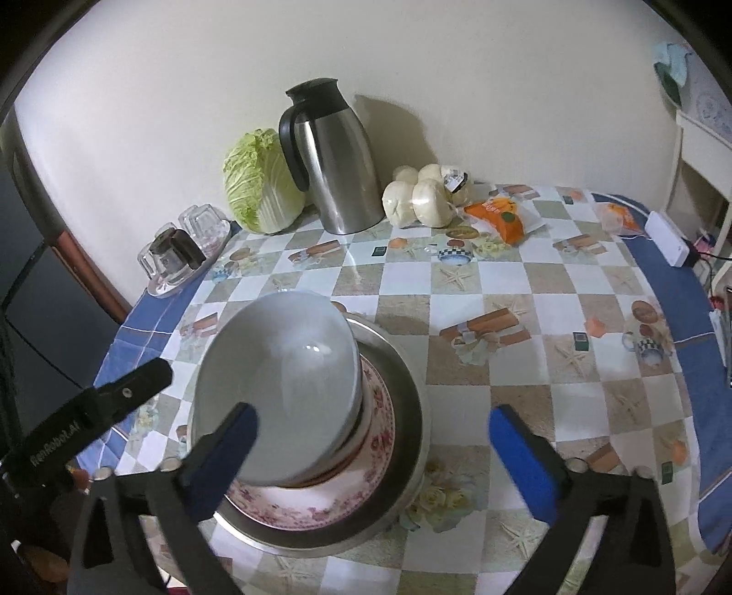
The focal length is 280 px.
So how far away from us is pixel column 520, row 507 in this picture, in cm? 17.8
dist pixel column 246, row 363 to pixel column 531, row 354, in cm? 27.0
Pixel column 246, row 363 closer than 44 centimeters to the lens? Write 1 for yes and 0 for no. 1
